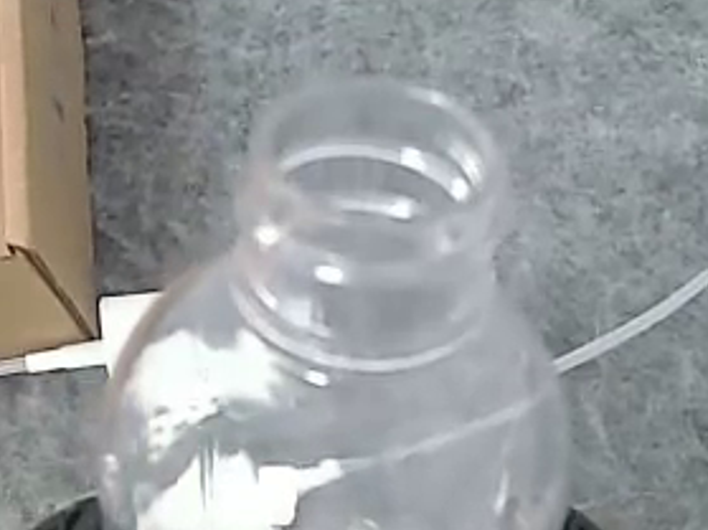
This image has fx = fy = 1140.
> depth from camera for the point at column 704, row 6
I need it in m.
0.292 m
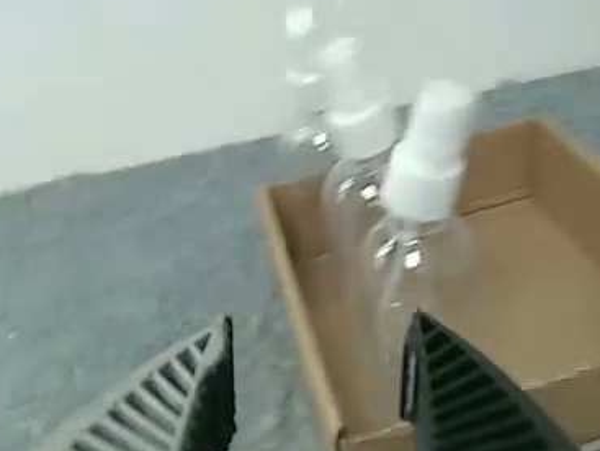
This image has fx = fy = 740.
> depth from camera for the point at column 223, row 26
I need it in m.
0.471 m
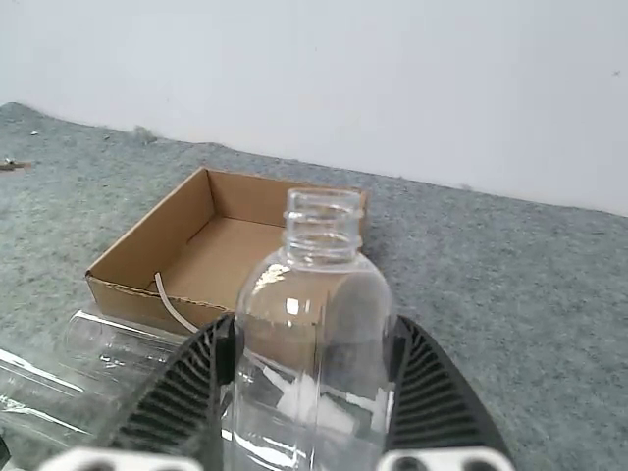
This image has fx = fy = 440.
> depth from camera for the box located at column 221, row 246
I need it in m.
0.384 m
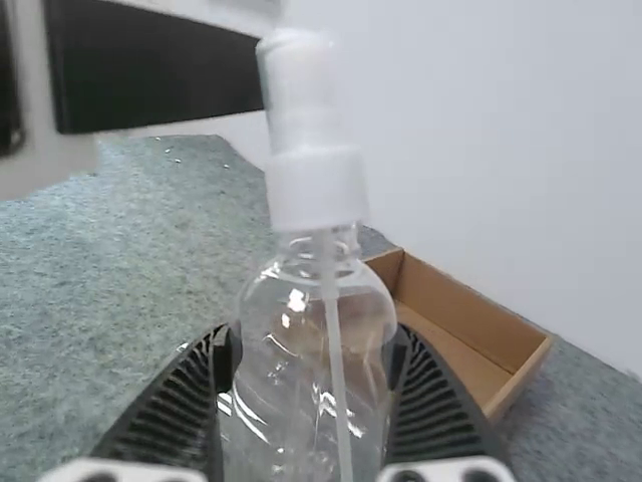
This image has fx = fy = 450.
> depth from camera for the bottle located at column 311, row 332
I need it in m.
0.121 m
